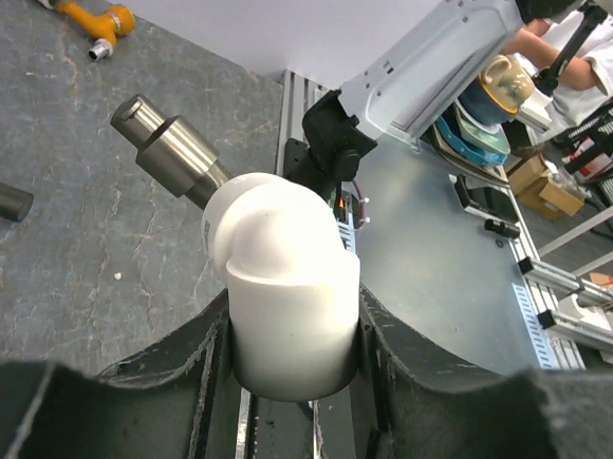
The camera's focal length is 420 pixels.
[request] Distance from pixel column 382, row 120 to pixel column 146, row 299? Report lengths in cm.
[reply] 32.1
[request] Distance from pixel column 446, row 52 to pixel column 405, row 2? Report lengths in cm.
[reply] 34.3
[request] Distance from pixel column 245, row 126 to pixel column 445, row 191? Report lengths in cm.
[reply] 41.3
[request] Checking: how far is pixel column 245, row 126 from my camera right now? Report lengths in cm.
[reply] 63.1
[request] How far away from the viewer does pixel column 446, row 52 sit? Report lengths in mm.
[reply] 429
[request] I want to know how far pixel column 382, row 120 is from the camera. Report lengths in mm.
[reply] 481
